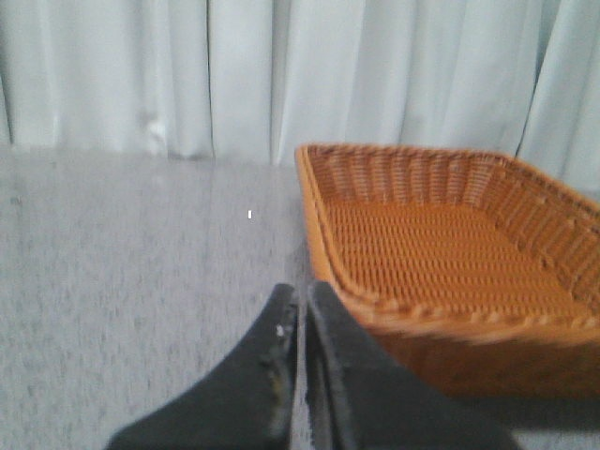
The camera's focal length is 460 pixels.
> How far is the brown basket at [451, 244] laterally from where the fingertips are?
13.9 cm to the right
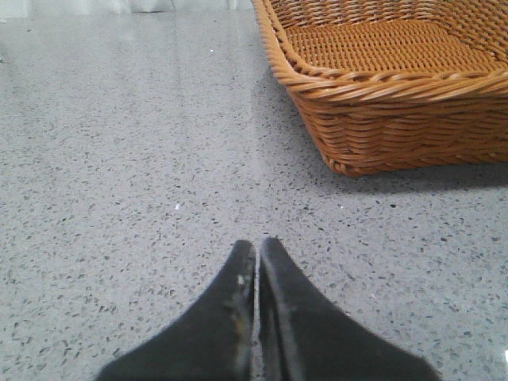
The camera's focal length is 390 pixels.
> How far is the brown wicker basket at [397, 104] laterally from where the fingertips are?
6.4 cm to the right
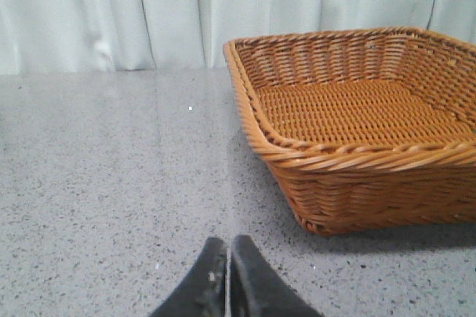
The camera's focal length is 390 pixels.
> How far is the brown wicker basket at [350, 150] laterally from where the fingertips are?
6.1 cm to the right
